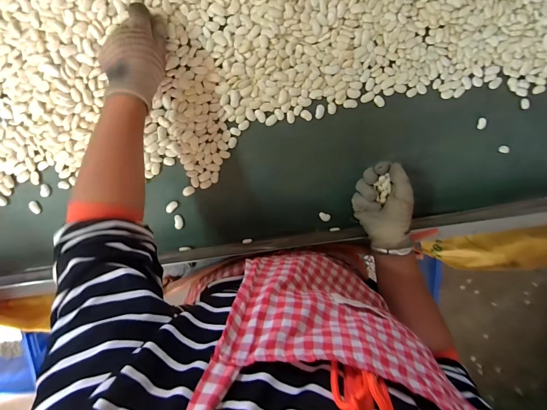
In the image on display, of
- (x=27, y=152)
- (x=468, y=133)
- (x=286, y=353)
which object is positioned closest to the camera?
(x=286, y=353)

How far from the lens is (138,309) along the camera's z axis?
9.55 inches

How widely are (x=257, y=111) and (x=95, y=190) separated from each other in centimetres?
26.6

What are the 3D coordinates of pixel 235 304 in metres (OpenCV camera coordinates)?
(-0.034, 0.090, 0.265)

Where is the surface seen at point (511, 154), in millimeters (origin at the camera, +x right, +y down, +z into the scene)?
(432, -92, 528)

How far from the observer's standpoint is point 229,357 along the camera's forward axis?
22.2cm

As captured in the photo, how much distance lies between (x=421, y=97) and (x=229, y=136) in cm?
33.0

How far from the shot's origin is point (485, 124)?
50.0 centimetres

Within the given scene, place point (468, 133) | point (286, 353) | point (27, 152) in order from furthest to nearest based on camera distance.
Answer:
1. point (468, 133)
2. point (27, 152)
3. point (286, 353)

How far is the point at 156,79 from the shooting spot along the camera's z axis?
376 mm

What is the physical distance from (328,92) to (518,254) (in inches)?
25.61

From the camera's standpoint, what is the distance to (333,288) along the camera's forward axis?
14.43 inches

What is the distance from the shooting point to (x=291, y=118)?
47.6cm

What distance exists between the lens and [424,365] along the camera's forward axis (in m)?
0.266

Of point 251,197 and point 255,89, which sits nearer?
point 255,89

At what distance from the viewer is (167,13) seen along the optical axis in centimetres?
42.8

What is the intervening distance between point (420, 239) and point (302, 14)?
1.483 ft

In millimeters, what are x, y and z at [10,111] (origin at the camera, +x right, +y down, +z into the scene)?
(-411, -146, 444)

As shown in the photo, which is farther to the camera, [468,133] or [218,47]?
[468,133]

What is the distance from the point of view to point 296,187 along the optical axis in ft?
1.734

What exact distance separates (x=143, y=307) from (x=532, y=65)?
68.5 cm

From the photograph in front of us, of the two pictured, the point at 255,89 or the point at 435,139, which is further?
the point at 435,139

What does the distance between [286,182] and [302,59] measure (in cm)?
20.5
